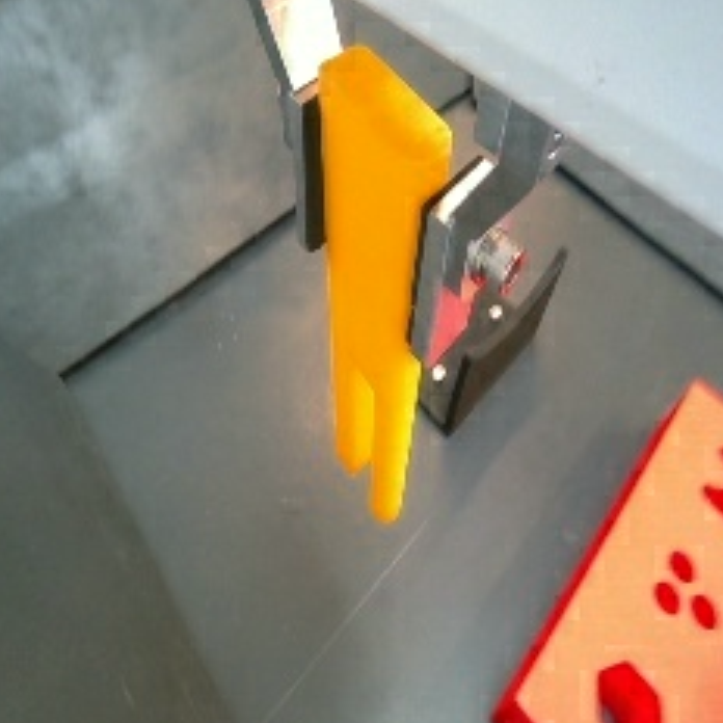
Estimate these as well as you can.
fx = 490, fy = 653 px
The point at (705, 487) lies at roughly 317 mm from the camera.
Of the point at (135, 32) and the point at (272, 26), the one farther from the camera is the point at (135, 32).
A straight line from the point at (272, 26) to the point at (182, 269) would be 333 mm long.
